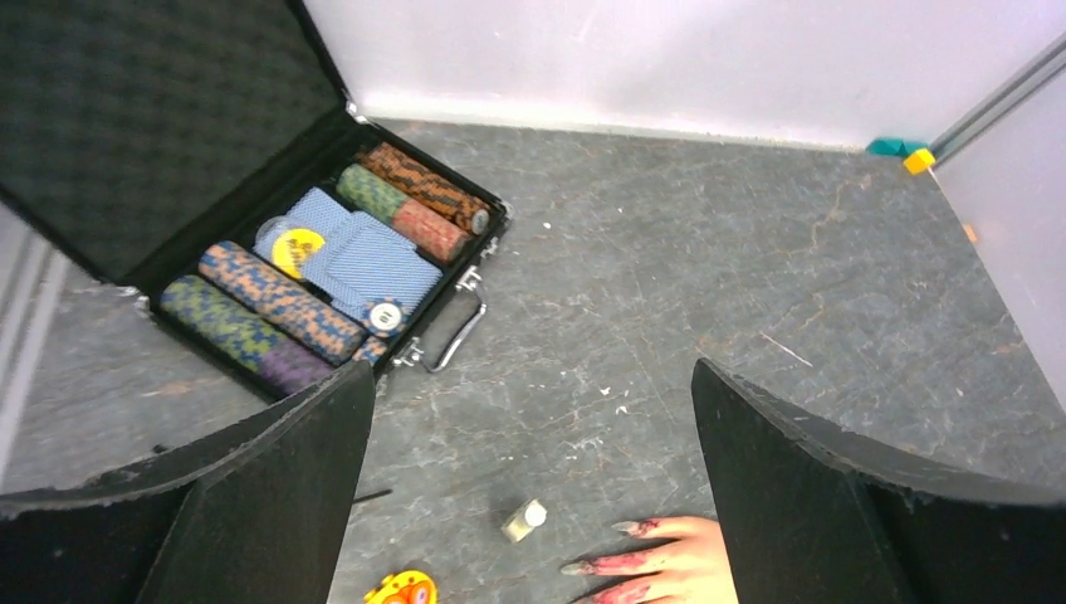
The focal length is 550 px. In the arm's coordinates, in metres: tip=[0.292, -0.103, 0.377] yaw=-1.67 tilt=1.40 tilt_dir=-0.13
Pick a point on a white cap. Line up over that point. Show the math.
White cap: at (534, 515)
Where the gripper would land: (450, 532)
Gap right in the picture: about 0.060 m
Gap up in the picture: about 0.006 m
Picture right, in the arm's axes = (cos(yaw), sin(yaw)) = (cos(-1.67), sin(-1.67)) = (-0.099, -0.995)
Picture up, in the arm's axes = (-sin(yaw), cos(yaw)) = (0.995, -0.099)
Move = gap right * picture right + gap up * picture up = 0.060 * (-0.099, -0.995) + 0.006 * (0.995, -0.099) = (0.000, -0.060) m
Target = tip + move = (0.292, -0.103) + (0.000, -0.060) = (0.292, -0.163) m
Length of the move = sqrt(0.000^2 + (-0.060)^2) = 0.060 m
Lined up already (within 0.02 m)? 0.060 >= 0.02, so no
